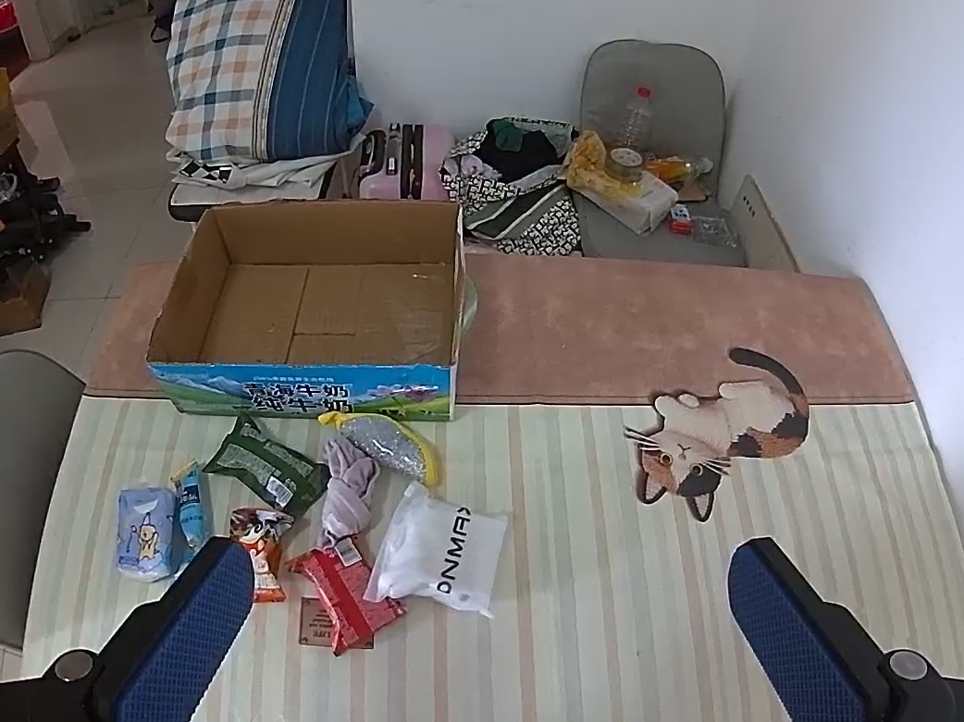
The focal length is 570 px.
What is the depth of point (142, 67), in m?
2.660
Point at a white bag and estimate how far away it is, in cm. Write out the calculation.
Position in the image: (440, 549)
Edge pixels: (383, 539), (497, 563)
Apparent size = √((497 - 383)² + (563 - 539)²) = 116 px
True size ≈ 11.0 cm
Distance from the camera = focal length · true size / apparent size = 570 · 11.0 / 116 = 54.1 cm
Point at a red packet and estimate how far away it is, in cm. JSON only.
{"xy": [338, 569], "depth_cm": 51.6}
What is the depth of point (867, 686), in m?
0.062
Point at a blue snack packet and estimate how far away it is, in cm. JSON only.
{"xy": [148, 511], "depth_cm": 51.8}
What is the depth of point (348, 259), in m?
0.762
